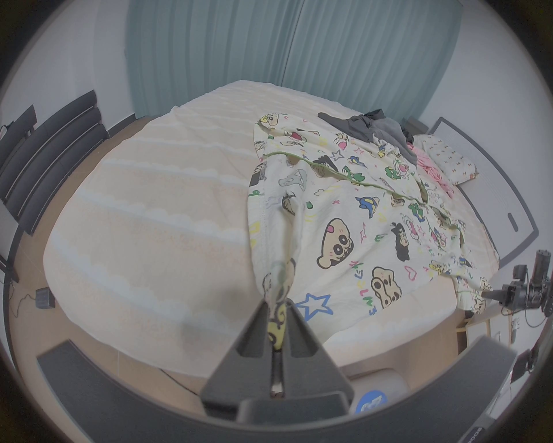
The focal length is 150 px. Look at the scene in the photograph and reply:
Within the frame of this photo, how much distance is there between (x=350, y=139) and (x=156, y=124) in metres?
0.522

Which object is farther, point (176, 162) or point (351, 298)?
point (176, 162)

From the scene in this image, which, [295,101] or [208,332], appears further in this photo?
[295,101]

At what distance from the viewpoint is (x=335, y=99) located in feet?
3.838

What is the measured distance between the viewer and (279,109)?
0.434 m

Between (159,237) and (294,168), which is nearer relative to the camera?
(159,237)

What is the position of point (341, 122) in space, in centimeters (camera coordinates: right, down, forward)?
(22.7, -34.0, 43.3)

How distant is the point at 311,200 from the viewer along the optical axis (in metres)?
0.161

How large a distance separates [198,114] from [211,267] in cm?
40.0

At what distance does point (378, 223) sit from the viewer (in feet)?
0.555

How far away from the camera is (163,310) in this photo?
3.37 inches

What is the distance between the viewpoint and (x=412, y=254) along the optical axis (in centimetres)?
14.9

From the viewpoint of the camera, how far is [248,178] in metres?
0.188

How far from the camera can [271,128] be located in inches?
11.27

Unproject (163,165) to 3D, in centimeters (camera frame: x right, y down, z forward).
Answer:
(-16.0, -7.9, 17.5)

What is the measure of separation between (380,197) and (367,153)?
0.674ft

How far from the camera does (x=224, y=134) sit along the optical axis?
0.840ft

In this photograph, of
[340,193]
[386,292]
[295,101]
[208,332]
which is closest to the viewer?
[208,332]

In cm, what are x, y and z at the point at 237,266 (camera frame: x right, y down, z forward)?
(-3.2, 3.7, 11.8)

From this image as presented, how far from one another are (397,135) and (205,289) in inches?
27.79

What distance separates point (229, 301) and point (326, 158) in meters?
0.231

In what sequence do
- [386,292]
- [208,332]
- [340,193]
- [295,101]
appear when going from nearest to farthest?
1. [208,332]
2. [386,292]
3. [340,193]
4. [295,101]

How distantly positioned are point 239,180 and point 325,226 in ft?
0.388
